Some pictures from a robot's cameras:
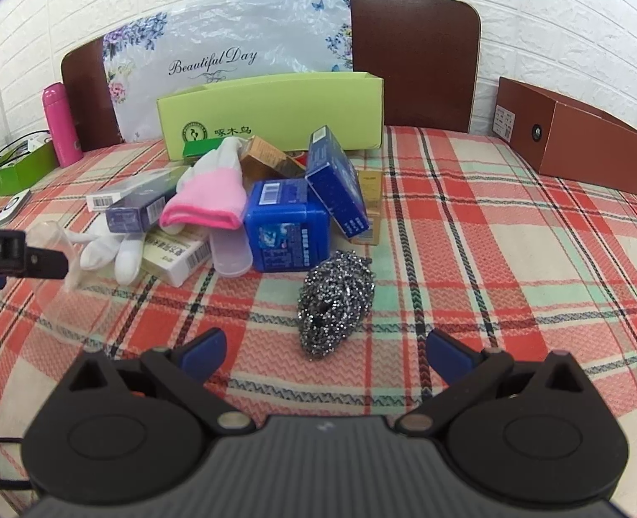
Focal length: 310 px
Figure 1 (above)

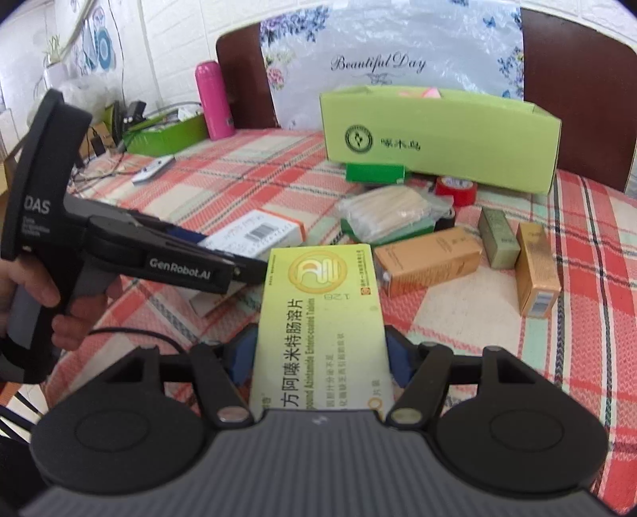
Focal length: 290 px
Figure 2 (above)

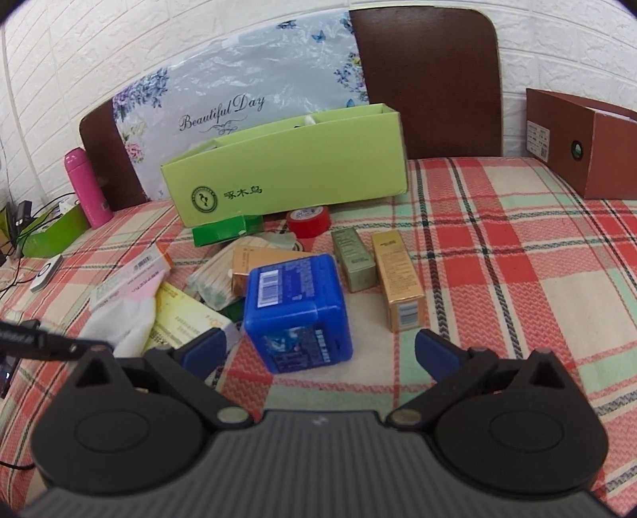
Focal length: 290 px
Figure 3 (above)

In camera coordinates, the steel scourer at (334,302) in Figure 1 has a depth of 169mm.
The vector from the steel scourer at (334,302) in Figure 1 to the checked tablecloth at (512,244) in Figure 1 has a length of 196mm.
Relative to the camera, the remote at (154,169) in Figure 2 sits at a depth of 491mm.
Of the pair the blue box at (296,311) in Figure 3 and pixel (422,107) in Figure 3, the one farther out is pixel (422,107) in Figure 3.
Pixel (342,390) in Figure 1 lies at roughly 163mm from the camera.
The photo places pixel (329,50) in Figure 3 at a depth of 350mm.
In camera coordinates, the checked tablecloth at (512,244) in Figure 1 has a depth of 252mm.
